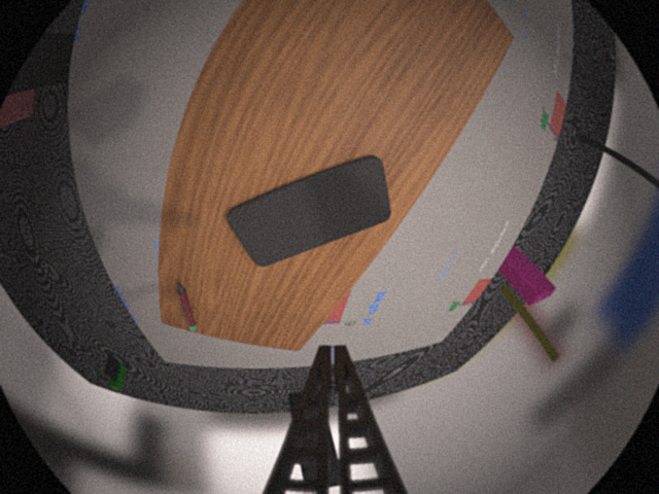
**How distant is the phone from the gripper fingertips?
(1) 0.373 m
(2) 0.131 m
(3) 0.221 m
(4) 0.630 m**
(2)

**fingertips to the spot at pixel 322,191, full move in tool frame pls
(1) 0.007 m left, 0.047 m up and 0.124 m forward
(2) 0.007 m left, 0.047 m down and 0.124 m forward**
(1)

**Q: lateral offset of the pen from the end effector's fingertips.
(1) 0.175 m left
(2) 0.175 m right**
(1)

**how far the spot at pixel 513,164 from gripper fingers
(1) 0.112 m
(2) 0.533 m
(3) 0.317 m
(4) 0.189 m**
(3)

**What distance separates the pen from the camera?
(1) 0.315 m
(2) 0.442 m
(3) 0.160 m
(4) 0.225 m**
(4)

